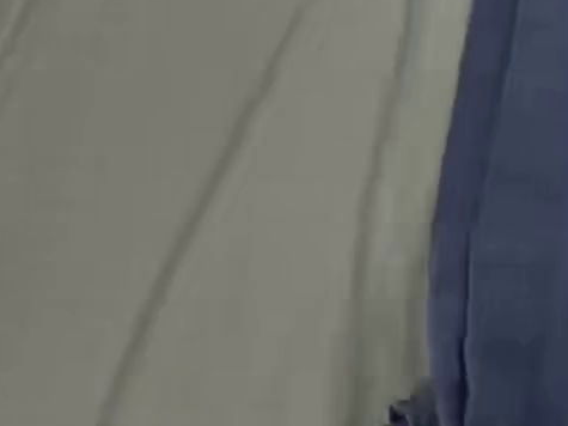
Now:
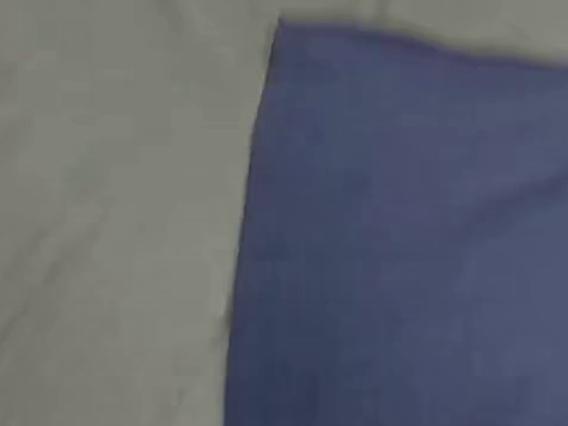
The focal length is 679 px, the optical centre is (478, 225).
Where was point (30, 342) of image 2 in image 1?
[21, 35]
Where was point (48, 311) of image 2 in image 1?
out of view
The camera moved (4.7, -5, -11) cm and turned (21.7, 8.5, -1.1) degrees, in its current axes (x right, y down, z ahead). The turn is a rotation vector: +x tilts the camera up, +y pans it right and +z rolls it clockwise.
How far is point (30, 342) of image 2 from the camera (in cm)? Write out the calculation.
In image 1: (21, 35)
Lens distortion: too large to triangulate
Depth ≈ 26.3 cm
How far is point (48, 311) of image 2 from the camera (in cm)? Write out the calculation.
In image 1: out of view, so can't triangulate
Depth ≈ 27.6 cm
